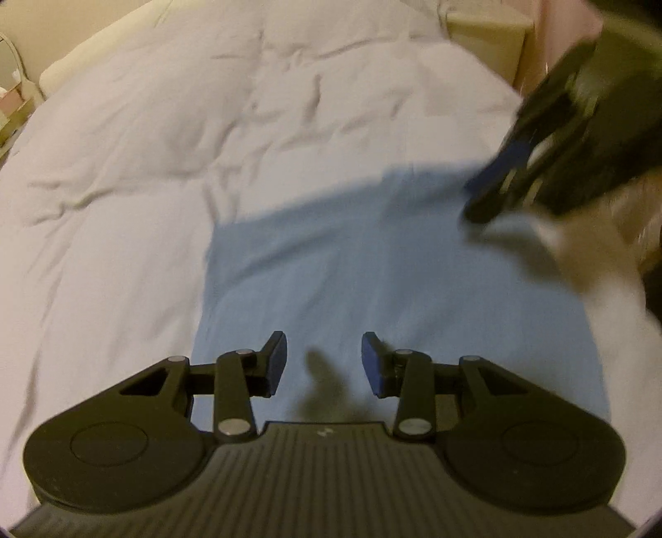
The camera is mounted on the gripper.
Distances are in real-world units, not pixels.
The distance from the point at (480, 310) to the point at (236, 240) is 210 mm.
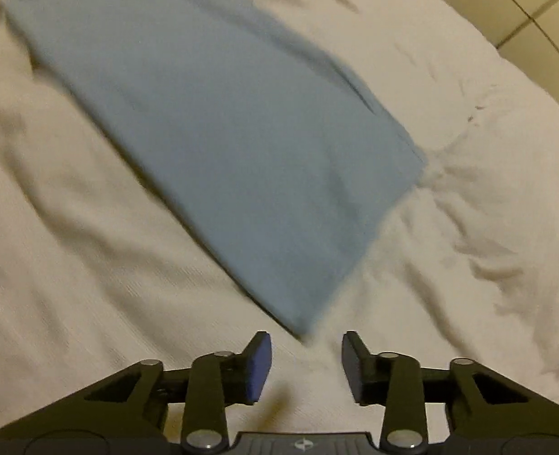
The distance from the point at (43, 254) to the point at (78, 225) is 26 mm.
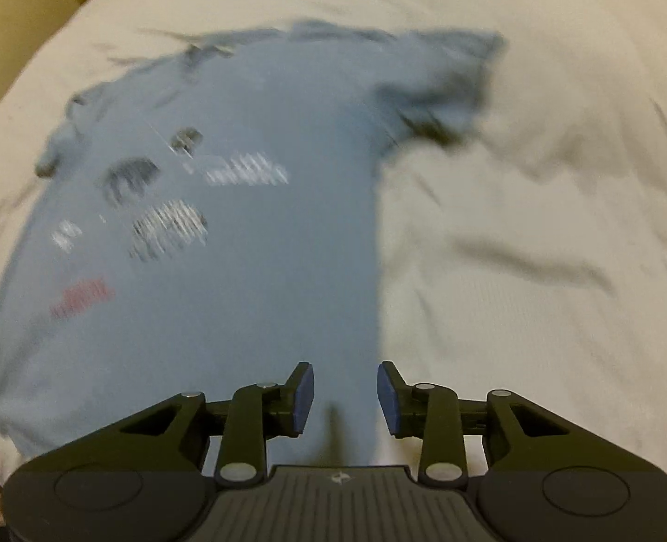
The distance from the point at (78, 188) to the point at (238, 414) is 405 mm.
